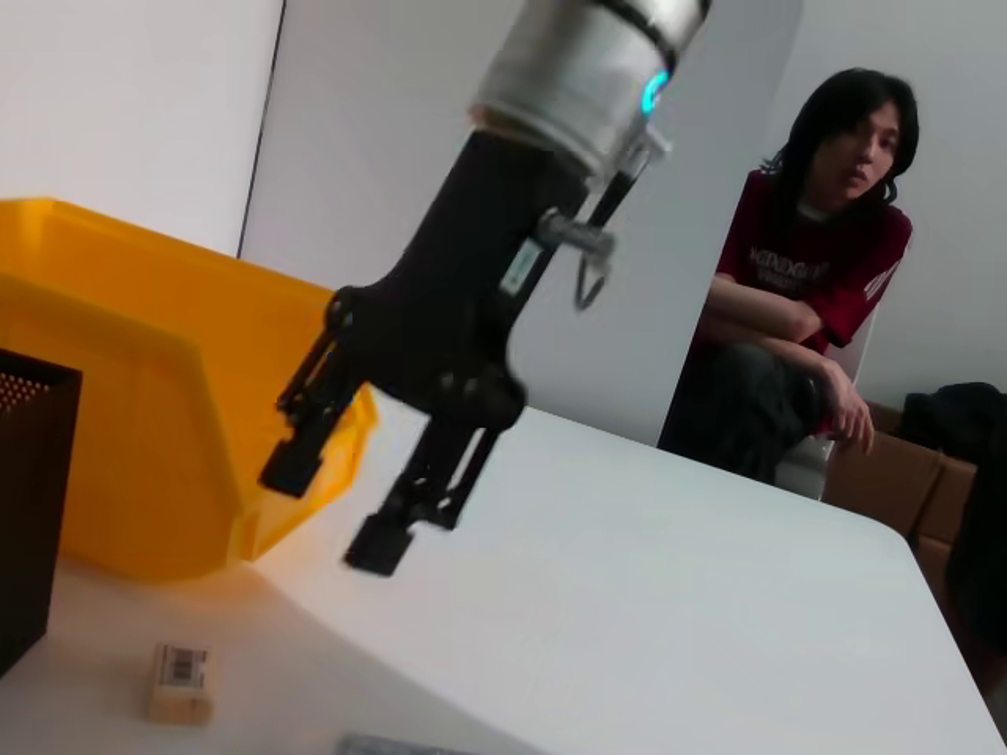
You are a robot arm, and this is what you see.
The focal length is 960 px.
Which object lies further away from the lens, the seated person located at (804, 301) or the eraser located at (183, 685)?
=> Probably the seated person.
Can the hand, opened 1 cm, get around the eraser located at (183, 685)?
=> No.
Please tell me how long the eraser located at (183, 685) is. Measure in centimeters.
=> close to 3.0 cm
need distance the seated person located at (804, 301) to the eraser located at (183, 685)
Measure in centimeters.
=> Straight line: 160.0 cm.
